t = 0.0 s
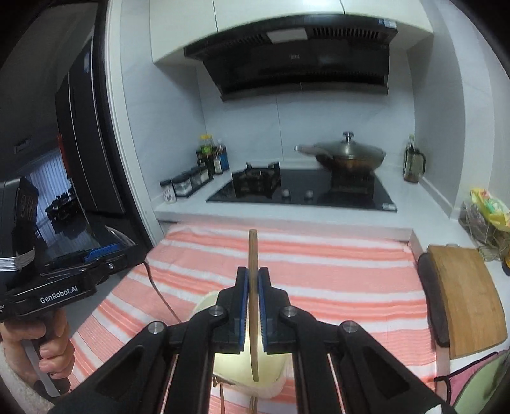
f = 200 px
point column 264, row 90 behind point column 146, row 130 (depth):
5 in
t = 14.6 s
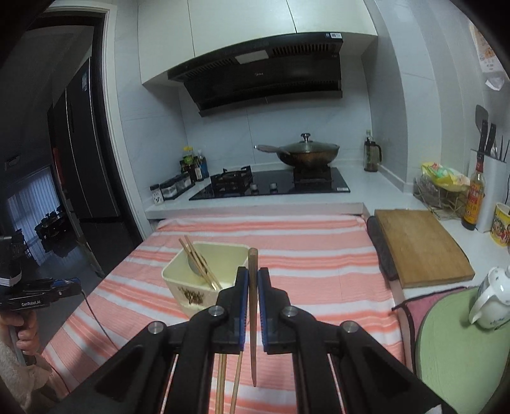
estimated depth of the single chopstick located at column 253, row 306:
5 in
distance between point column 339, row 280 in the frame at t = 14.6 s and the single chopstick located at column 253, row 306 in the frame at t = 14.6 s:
14 in
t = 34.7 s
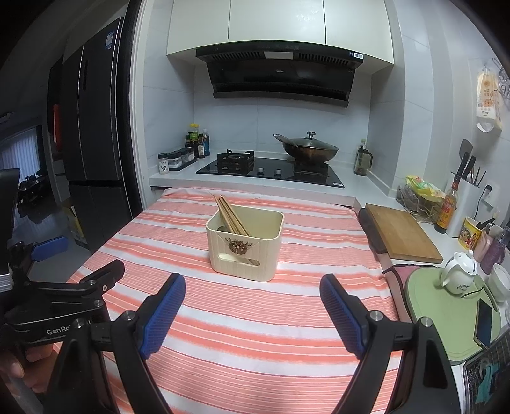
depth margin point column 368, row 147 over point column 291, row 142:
10 in
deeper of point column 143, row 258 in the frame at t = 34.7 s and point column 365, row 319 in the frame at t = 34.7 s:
Point column 143, row 258 in the frame at t = 34.7 s
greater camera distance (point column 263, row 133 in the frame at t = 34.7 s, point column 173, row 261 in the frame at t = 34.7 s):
Point column 263, row 133 in the frame at t = 34.7 s
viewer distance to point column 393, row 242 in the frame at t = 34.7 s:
17 in
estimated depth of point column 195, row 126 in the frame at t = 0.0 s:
41 in
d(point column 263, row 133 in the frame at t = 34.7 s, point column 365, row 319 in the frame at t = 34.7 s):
53 in
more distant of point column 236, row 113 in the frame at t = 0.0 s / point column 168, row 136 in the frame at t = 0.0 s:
Point column 236, row 113 in the frame at t = 0.0 s
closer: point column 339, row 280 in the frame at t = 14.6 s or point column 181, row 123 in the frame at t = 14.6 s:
Point column 339, row 280 in the frame at t = 14.6 s
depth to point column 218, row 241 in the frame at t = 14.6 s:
26 in
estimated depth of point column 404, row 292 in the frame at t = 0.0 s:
13 in
